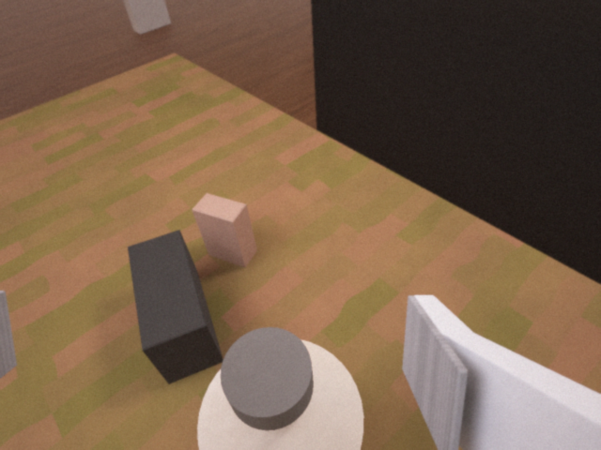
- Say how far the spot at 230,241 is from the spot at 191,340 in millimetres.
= 93
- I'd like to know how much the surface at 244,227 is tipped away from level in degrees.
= 90
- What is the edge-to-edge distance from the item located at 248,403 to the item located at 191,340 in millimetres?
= 53
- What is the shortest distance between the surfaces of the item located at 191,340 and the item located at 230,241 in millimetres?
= 18
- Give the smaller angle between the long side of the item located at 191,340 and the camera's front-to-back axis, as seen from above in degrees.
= 19
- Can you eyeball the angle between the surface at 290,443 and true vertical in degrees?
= 36
